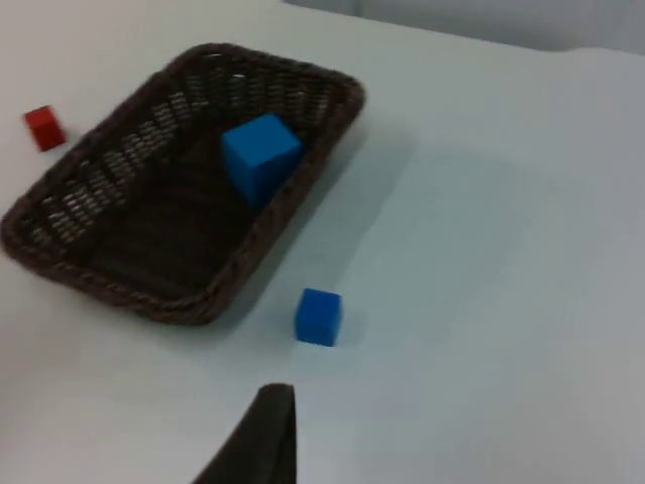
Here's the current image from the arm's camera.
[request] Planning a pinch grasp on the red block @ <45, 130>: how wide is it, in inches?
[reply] About 1.1 in
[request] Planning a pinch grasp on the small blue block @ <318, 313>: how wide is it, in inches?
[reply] About 1.2 in
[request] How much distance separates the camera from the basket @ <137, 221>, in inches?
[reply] About 21.1 in
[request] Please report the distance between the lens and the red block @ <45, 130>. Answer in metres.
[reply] About 0.612 m
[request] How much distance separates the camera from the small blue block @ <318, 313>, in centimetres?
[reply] About 44.1 cm
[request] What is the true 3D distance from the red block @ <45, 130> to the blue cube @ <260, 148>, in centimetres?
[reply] About 24.6 cm
